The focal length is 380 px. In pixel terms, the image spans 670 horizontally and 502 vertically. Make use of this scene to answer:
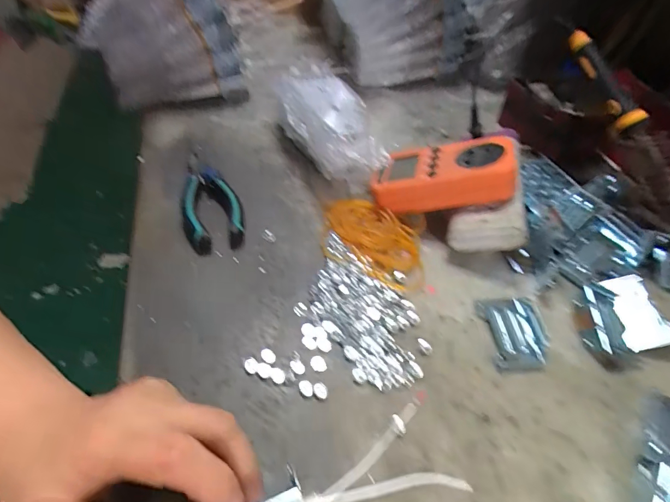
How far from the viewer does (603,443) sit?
261mm

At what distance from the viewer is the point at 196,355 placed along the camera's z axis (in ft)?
0.91

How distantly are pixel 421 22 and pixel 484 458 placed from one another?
524 mm

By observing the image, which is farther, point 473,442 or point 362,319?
point 362,319

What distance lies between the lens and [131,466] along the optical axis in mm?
162

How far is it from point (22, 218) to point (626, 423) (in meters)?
1.68

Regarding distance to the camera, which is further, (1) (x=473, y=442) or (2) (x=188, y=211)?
(2) (x=188, y=211)

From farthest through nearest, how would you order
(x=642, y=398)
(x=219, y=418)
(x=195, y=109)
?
(x=195, y=109) > (x=642, y=398) > (x=219, y=418)

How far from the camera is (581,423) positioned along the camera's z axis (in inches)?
10.65

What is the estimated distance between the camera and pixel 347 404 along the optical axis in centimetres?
26.5

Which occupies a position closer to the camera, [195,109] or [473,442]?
[473,442]

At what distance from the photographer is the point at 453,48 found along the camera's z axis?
0.55 meters

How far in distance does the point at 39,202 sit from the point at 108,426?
156.4cm

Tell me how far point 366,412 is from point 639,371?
21.8cm

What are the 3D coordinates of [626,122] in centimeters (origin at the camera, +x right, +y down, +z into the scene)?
(27.4, -12.1, 36.2)

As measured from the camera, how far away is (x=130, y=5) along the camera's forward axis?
407mm

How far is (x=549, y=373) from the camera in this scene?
0.957ft

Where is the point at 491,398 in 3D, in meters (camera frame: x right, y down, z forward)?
(0.112, 0.106, 0.276)

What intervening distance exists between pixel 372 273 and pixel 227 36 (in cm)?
33.4

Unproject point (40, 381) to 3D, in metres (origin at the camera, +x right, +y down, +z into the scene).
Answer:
(-0.180, 0.080, 0.235)

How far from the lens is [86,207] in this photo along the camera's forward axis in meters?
1.37

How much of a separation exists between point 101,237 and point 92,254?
0.210 feet

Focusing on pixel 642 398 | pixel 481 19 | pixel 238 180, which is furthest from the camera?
pixel 481 19
